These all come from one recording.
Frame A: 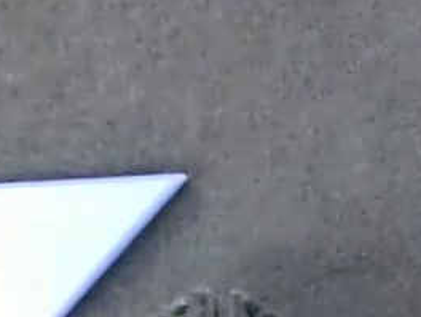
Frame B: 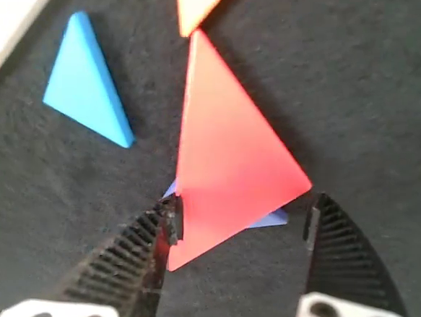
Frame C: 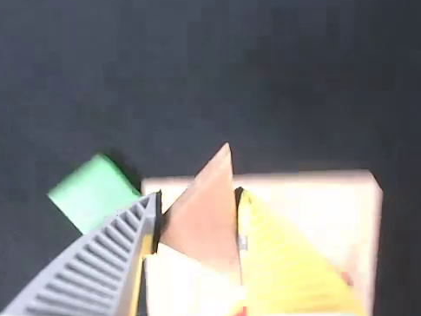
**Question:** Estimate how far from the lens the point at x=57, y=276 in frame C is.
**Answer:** 8.9cm or so.

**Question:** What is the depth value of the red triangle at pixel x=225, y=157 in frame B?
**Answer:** The red triangle at pixel x=225, y=157 in frame B sits about 12.4cm away.

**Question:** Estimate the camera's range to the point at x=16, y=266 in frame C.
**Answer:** 22.1cm, roughly.

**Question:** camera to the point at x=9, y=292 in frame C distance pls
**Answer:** I'd say 22.3cm.

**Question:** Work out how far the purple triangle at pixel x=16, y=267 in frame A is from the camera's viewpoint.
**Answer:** The camera is 13.4cm from the purple triangle at pixel x=16, y=267 in frame A.

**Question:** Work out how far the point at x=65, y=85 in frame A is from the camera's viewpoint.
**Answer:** 14.3cm or so.

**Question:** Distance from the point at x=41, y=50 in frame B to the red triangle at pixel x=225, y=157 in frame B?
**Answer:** About 7.6cm.

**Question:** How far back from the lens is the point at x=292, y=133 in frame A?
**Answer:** The point at x=292, y=133 in frame A sits about 14.3cm away.

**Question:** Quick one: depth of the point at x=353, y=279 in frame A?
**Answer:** Estimated at 14.3cm.

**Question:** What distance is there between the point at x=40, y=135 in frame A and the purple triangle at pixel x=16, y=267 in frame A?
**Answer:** Somewhere around 2.6cm.

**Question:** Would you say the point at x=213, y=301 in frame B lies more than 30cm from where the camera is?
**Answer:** no

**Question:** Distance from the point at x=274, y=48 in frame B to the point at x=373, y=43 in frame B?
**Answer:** Around 3.0cm.

